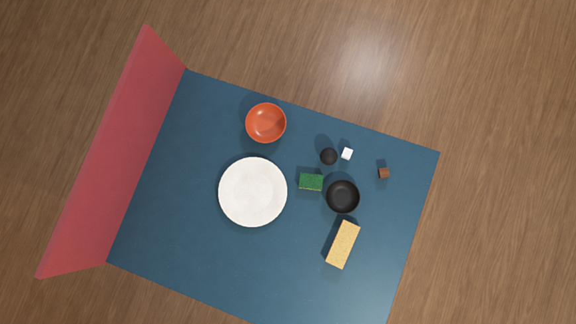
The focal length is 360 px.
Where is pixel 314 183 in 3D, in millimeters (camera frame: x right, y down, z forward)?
(97, 81, 1323)

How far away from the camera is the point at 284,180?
1.344 m

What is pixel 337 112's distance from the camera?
7.474 feet

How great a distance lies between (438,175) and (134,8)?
2.315 m

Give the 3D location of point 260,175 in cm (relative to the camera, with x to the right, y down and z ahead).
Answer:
(-10.7, 5.1, 136.9)

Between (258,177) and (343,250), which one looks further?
(258,177)

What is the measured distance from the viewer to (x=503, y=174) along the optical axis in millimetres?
2138

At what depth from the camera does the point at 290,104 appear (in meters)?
1.404

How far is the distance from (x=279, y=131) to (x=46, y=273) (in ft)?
2.881

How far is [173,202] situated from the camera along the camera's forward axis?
1387mm

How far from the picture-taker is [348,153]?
4.331 feet

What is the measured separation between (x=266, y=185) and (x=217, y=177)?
0.195m

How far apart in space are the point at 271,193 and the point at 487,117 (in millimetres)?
1575

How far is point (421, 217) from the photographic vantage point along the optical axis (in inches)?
84.34

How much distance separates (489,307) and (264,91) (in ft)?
6.043

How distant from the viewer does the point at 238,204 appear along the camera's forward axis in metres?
1.361

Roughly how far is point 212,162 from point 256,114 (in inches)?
9.93

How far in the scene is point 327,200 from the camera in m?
1.316

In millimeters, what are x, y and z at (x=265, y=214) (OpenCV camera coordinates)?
(-84, 196, 1339)
